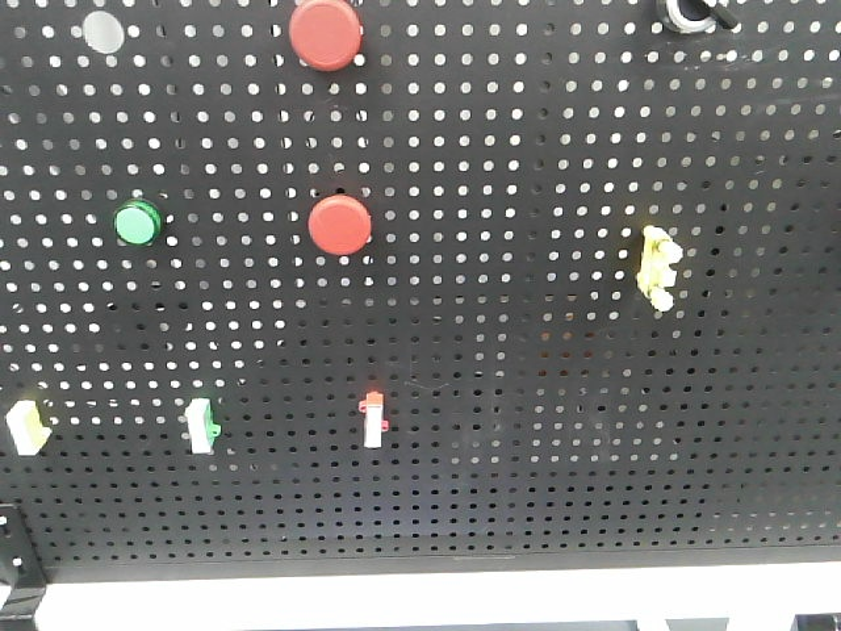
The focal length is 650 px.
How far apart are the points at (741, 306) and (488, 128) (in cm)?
22.7
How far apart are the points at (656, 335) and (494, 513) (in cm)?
19.8
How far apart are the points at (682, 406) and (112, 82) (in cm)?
45.3
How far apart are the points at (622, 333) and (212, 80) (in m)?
0.321
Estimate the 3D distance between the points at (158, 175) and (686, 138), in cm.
33.4
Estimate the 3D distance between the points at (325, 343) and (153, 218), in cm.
14.0
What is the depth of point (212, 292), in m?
0.438
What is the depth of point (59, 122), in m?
0.389
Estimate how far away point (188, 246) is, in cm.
42.5
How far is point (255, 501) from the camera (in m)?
0.525
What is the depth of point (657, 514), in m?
0.547
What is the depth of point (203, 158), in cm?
40.1
